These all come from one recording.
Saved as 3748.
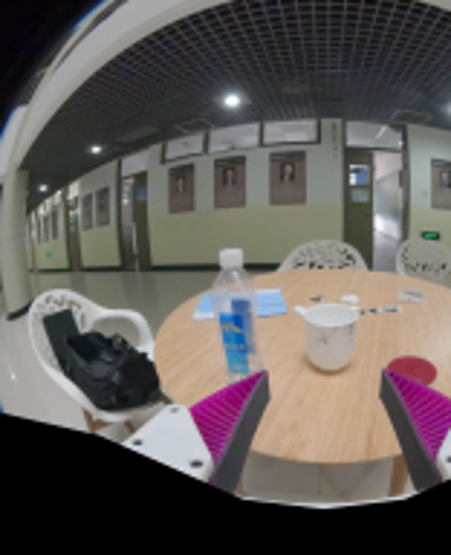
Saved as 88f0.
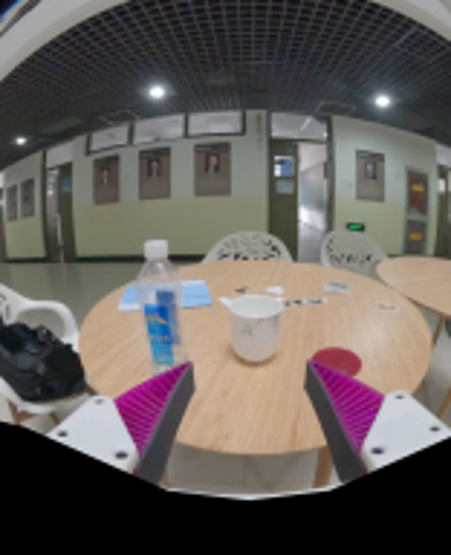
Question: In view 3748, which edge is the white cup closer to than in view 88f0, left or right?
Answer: right

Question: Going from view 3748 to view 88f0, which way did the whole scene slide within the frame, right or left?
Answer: left

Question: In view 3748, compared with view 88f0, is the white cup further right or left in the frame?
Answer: right

